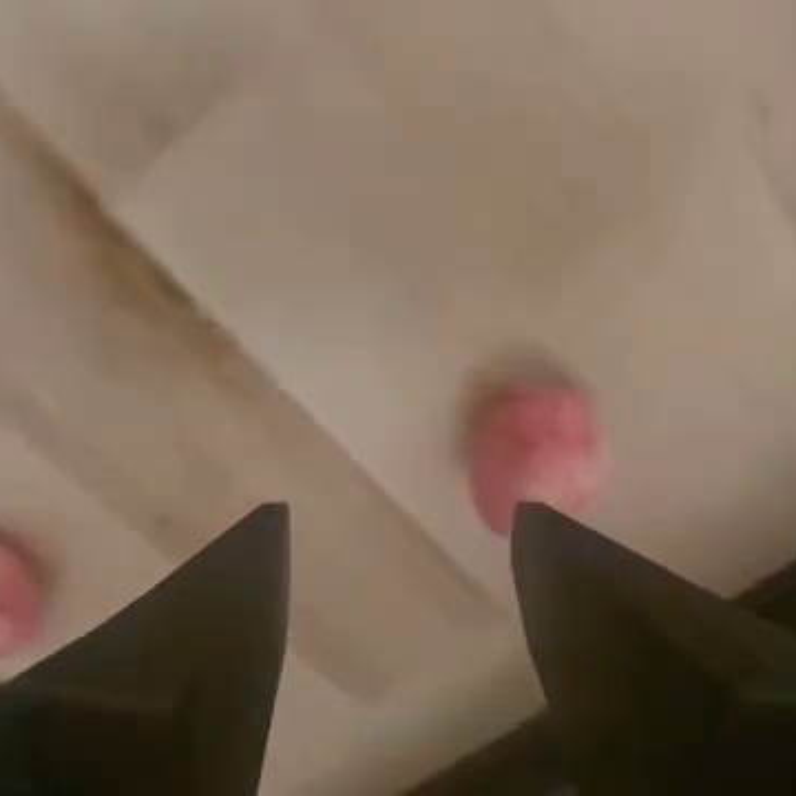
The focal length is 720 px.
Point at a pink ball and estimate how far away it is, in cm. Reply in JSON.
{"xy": [538, 463], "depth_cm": 15.6}
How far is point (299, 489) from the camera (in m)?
0.16
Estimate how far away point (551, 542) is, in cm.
9.2
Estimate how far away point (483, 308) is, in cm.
14.8
